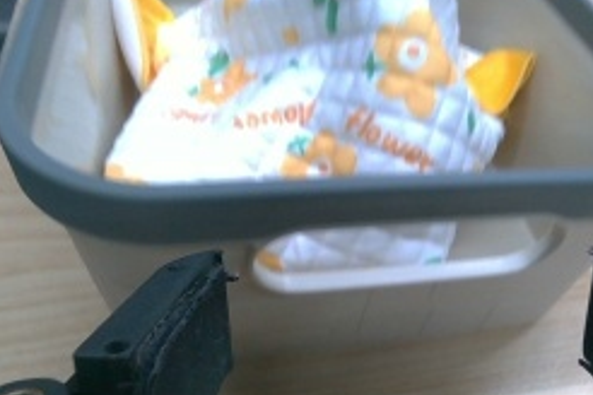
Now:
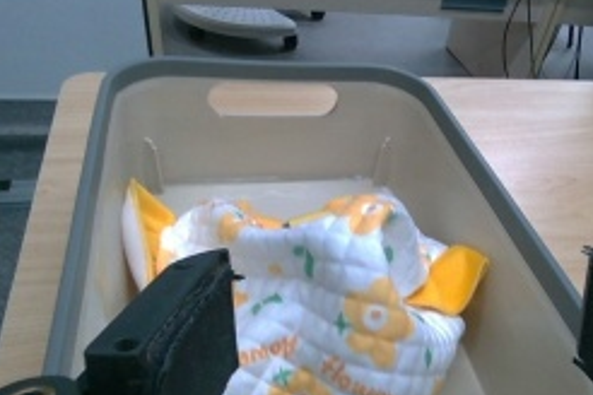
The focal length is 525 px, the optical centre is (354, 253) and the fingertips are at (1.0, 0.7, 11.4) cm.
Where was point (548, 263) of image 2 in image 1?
out of view
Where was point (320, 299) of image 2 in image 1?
[345, 50]
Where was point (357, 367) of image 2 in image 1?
[390, 116]
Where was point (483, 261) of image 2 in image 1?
[528, 58]
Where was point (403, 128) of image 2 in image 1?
out of view
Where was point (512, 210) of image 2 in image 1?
out of view
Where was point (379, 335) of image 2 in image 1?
[417, 78]
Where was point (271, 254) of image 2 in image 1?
[287, 10]
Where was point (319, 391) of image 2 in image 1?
[342, 155]
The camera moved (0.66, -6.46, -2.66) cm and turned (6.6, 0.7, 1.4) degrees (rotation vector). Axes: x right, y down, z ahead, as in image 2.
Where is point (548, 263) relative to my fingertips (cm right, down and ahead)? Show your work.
Match in image 1: out of view, so can't triangulate
Estimated depth: about 22.6 cm
Right of the camera = (x - centre x) * depth / focal length = (548 - 354) * 22.6 / 525 = 8.4 cm
Down from the camera = (y - centre y) * depth / focal length = (263 - 253) * 22.6 / 525 = 0.4 cm
From the fingertips = (right, down, depth) - fingertips = (8.4, 0.4, 22.6) - (1.0, 0.7, 11.4) = (7.4, -0.3, 11.2) cm
Between the fingers? no
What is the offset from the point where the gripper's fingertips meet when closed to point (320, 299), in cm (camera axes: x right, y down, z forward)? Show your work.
Match in image 1: (345, 50)
Lens distortion: small
Without the rotation = (345, 50) rotated by (-6.6, -0.7, -1.4) degrees = (335, 117)
Shift in y = 117 - 299 = -182 px
Pixels from centre = 117 - 253 = -136 px
Depth = (focal length * move down - pixels from centre * move ahead) / shift = (525 * (-6.46) - (-136) * (-2.66)) / (-182) = (-3391.5 - 361.76) / (-182) = -3753.26 / (-182) = 20.6 cm
Right of the camera = (x - centre x) * depth / focal length = (320 - 354) * 20.6 / 525 = -1.3 cm
Down from the camera = (y - centre y) * depth / focal length = (299 - 253) * 20.6 / 525 = 1.8 cm
From the fingertips = (right, down, depth) - fingertips = (-1.3, 1.8, 20.6) - (1.0, 0.7, 11.4) = (-2.3, 1.1, 9.2) cm
Between the fingers? no
